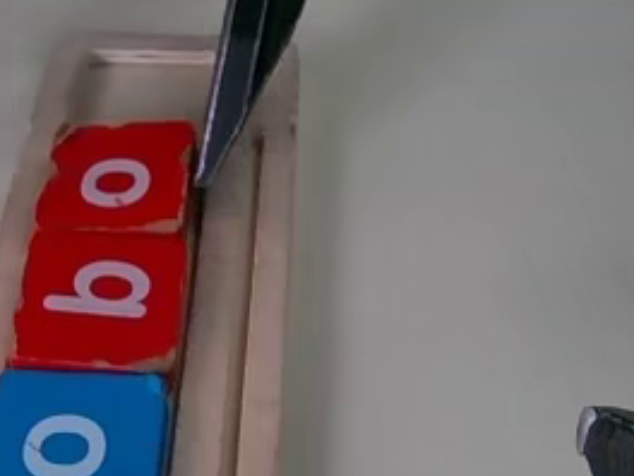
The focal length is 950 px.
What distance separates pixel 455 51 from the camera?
0.793 feet

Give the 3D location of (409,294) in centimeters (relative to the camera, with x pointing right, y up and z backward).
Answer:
(1.8, -1.2, -19.4)

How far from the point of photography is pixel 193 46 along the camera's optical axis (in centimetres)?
22.8

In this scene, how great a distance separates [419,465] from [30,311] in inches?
2.93

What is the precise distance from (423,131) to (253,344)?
73 mm

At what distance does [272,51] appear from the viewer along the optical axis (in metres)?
0.19

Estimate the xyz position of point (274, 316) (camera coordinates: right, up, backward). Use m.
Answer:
(-0.008, -0.015, -0.181)

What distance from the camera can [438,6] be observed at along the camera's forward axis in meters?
0.25

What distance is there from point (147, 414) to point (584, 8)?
0.530 feet

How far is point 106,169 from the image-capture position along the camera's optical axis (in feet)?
0.63

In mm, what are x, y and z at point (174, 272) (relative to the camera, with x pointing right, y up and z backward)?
(-26, -6, -176)

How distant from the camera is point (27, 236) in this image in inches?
7.34

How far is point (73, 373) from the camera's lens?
0.16 m

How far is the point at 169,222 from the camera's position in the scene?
0.18 meters

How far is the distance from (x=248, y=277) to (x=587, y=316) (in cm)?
6.6

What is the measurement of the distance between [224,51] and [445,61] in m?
0.07

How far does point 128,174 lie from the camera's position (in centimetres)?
19.1
